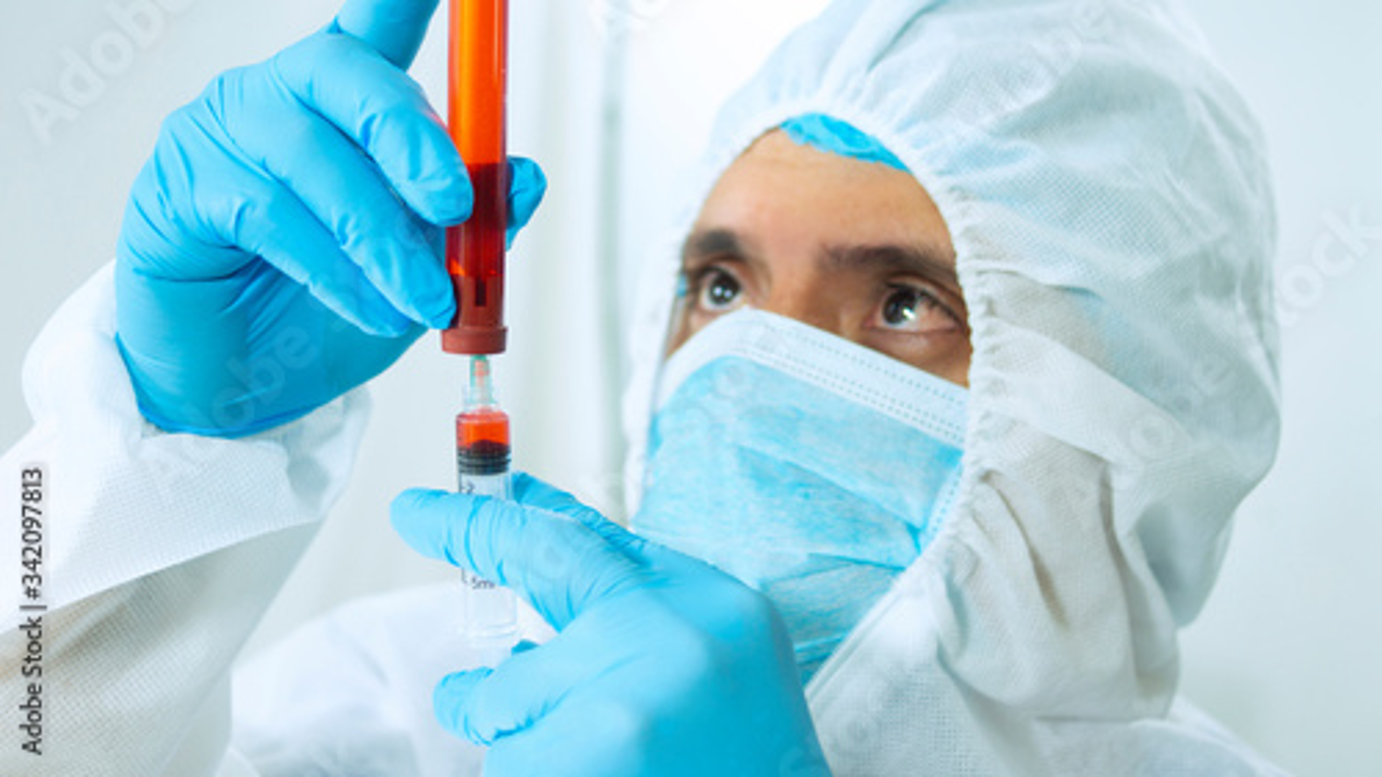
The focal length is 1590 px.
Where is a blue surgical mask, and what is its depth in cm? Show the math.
Pixel: (800, 468)
Endpoints: (670, 360), (913, 559)
Size in the image = √((913 - 670)² + (559 - 360)²) = 314 px
Real size ≈ 13.4 cm
Distance = focal length × real size / size in the image = 1590 × 13.4 / 314 = 67.9 cm
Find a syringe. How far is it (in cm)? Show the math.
Pixel: (493, 485)
Endpoints: (479, 358), (490, 645)
Size in the image = √((490 - 479)² + (645 - 358)²) = 287 px
Real size ≈ 10.2 cm
Distance = focal length × real size / size in the image = 1590 × 10.2 / 287 = 56.5 cm
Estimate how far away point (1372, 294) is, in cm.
84.3
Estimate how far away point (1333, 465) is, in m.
0.859
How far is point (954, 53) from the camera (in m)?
0.698
